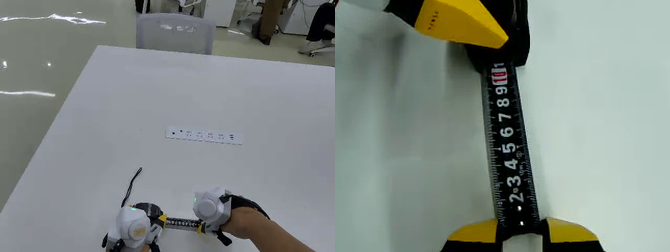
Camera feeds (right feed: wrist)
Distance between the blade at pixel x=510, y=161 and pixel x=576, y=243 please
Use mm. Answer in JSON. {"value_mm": 58}
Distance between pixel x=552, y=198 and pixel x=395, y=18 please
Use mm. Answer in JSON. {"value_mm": 232}
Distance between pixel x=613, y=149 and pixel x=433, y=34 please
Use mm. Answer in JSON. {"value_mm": 132}
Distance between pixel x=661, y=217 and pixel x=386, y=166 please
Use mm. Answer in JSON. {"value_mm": 204}
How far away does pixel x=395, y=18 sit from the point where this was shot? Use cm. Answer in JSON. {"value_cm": 20.0}
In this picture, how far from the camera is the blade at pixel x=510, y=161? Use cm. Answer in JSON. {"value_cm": 12.2}
